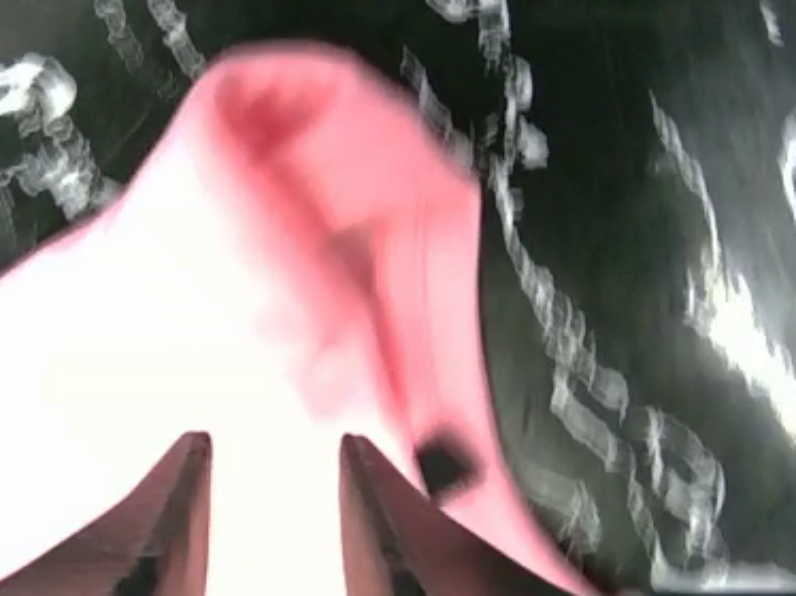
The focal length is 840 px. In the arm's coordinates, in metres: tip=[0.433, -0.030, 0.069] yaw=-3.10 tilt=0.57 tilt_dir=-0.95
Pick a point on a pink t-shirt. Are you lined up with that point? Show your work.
Pink t-shirt: pixel (271, 299)
Where the gripper would land: (337, 364)
Gap right in the image ~ -0.014 m
Gap up in the image ~ 0.015 m
Image right, in the arm's axes = (cos(yaw), sin(yaw)) = (cos(-3.10), sin(-3.10)) = (-0.999, -0.042)
Image up, in the arm's axes = (-sin(yaw), cos(yaw)) = (0.042, -0.999)
Move = gap right * image right + gap up * image up = -0.014 * (-0.999, -0.042) + 0.015 * (0.042, -0.999) = (0.015, -0.014) m
New position = tip + move = (0.433, -0.030) + (0.015, -0.014) = (0.448, -0.044) m
Length of the move = sqrt(0.015**2 + (-0.014)**2) = 0.021 m
Lined up (within 0.02 m)? 0.021 >= 0.02, so no
